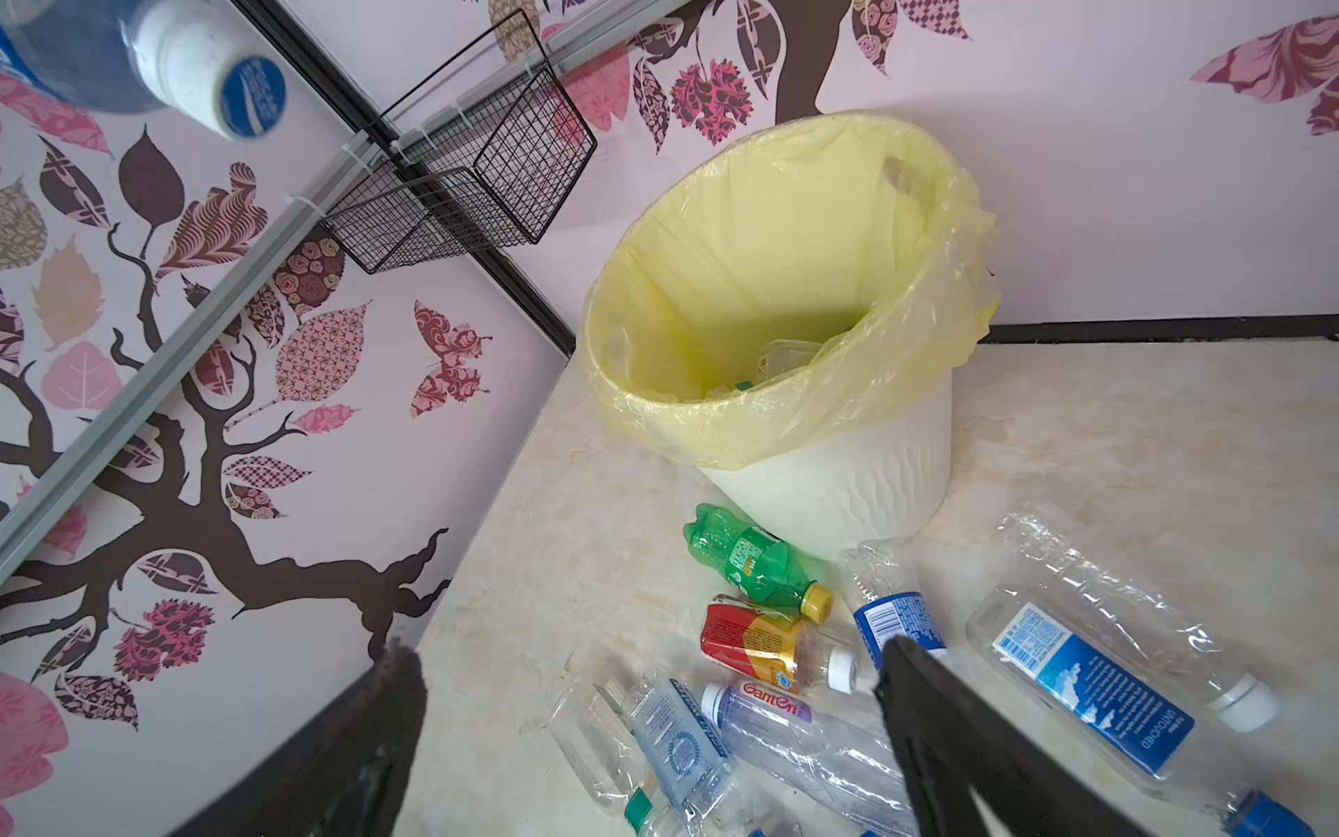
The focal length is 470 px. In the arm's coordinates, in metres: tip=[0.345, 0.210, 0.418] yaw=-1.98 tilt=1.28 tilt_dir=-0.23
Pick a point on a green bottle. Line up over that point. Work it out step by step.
Green bottle: at (753, 562)
Where the gripper would land: (913, 817)
Offset right in the image ≈ -0.071 m
Offset up in the image ≈ 0.175 m
Image right, in the arm's axes = (cos(yaw), sin(yaw)) = (cos(-1.98), sin(-1.98)) = (-0.398, -0.917)
Image up, in the arm's axes = (-sin(yaw), cos(yaw)) = (0.917, -0.398)
Move = offset right × image right + offset up × image up = -0.071 × (-0.398, -0.917) + 0.175 × (0.917, -0.398) = (0.189, -0.005) m
Target = tip + move = (0.345, 0.210) + (0.189, -0.005) = (0.534, 0.205) m
Length of the move = √(0.189² + (-0.005)²) = 0.189 m
Lined up before moving (within 0.02 m)? 0.189 ≥ 0.02, so no
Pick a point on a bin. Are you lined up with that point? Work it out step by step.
Bin: at (856, 478)
Where the gripper would land: (913, 817)
Offset right in the image ≈ 0.045 m, ignoring height (the point only appears left of the landing spot because of the viewpoint)
Offset up in the image ≈ 0.162 m
Image right, in the arm's axes = (cos(yaw), sin(yaw)) = (cos(-1.98), sin(-1.98)) = (-0.398, -0.917)
Image up, in the arm's axes = (-sin(yaw), cos(yaw)) = (0.917, -0.398)
Move = offset right × image right + offset up × image up = 0.045 × (-0.398, -0.917) + 0.162 × (0.917, -0.398) = (0.131, -0.106) m
Target = tip + move = (0.345, 0.210) + (0.131, -0.106) = (0.476, 0.104) m
Length of the move = √(0.131² + (-0.106)²) = 0.169 m
Lined up (within 0.02 m)? 0.169 ≥ 0.02, so no
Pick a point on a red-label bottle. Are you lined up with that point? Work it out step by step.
Red-label bottle: at (760, 642)
Where the gripper would land: (913, 817)
Offset right in the image ≈ -0.077 m
Offset up in the image ≈ 0.110 m
Image right, in the arm's axes = (cos(yaw), sin(yaw)) = (cos(-1.98), sin(-1.98)) = (-0.398, -0.917)
Image up, in the arm's axes = (-sin(yaw), cos(yaw)) = (0.917, -0.398)
Move = offset right × image right + offset up × image up = -0.077 × (-0.398, -0.917) + 0.110 × (0.917, -0.398) = (0.132, 0.027) m
Target = tip + move = (0.345, 0.210) + (0.132, 0.027) = (0.477, 0.237) m
Length of the move = √(0.132² + 0.027²) = 0.135 m
Lined up (within 0.02 m)? 0.135 ≥ 0.02, so no
